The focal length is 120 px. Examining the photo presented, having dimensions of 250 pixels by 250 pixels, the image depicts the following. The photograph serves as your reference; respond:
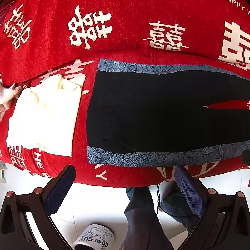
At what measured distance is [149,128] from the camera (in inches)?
12.24

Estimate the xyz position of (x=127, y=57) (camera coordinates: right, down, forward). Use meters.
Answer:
(0.010, -0.296, 0.459)

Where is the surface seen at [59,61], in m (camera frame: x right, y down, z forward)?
(-0.313, -0.309, 0.443)

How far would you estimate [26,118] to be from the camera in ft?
1.321

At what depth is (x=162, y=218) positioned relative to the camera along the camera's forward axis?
63.5 centimetres

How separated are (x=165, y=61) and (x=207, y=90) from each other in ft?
0.712

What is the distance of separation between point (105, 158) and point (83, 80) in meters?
0.313

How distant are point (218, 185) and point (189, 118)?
0.814 metres

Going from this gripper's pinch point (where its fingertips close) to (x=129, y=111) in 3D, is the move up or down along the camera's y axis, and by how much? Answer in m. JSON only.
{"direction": "up", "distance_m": 0.080}

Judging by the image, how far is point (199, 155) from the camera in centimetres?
27.6

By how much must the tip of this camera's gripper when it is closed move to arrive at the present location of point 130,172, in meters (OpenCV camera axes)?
(0.017, 0.097, 0.196)

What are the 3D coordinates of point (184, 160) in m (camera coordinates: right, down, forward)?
(0.159, 0.094, 0.280)

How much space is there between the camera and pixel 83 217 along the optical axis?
69.2cm

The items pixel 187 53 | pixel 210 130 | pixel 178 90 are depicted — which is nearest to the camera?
pixel 210 130

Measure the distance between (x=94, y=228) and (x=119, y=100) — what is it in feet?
2.780

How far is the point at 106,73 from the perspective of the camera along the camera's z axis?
0.390 meters

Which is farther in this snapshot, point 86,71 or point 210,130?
point 86,71

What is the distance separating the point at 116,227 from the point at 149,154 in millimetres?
786

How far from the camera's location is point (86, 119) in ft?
1.086

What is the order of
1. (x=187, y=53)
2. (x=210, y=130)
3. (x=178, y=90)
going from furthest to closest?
(x=187, y=53), (x=178, y=90), (x=210, y=130)

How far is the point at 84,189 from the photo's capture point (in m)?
0.761

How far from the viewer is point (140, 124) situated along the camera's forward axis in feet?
1.037

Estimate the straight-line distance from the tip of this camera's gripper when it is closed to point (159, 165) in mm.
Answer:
197

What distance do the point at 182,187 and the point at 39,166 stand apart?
0.499m

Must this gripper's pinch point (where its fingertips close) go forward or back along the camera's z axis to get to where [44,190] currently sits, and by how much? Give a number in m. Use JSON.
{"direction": "back", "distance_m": 0.065}

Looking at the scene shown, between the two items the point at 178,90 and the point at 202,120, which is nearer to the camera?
the point at 202,120

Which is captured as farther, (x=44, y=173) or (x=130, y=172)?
(x=44, y=173)
